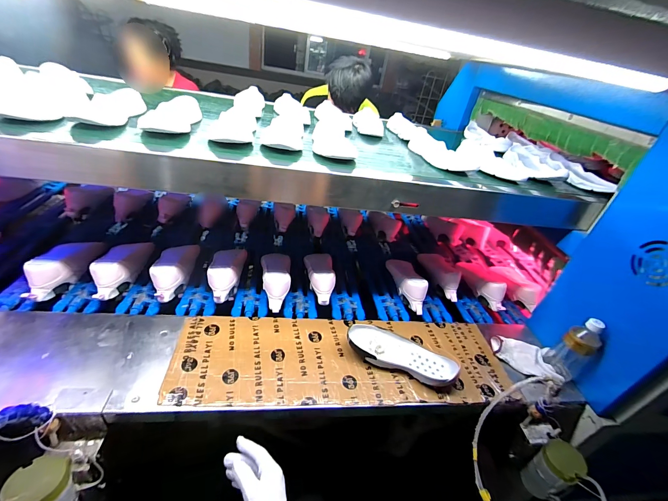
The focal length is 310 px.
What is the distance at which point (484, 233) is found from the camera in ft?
3.998

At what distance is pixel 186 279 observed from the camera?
0.855m

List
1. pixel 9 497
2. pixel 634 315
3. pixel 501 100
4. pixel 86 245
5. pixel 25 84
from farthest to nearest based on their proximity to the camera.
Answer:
pixel 501 100 > pixel 86 245 > pixel 25 84 > pixel 634 315 > pixel 9 497

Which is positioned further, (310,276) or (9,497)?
(310,276)

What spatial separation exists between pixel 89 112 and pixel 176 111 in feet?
0.590

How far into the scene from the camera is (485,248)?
1.230 meters

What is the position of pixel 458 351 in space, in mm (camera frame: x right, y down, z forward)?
(308, 248, 754)

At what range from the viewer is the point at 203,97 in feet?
3.233

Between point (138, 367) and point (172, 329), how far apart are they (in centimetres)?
10.3

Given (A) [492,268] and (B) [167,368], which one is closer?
(B) [167,368]

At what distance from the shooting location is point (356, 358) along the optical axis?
0.705 meters

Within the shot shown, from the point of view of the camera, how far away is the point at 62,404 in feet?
1.726

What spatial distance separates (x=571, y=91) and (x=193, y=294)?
112.7cm

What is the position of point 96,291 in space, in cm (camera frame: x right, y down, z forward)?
(-58.7, 10.2, 75.5)

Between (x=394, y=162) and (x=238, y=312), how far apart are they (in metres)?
0.559

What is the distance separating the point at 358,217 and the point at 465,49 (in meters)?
0.692

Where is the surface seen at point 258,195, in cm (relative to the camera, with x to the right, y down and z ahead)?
(-32.7, -23.8, 132.6)

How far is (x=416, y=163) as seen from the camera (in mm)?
822

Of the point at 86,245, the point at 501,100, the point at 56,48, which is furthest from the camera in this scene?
the point at 56,48

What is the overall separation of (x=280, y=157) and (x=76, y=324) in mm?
574

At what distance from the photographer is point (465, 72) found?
1.240 metres

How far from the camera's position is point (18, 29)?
1161 mm

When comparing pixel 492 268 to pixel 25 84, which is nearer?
pixel 25 84
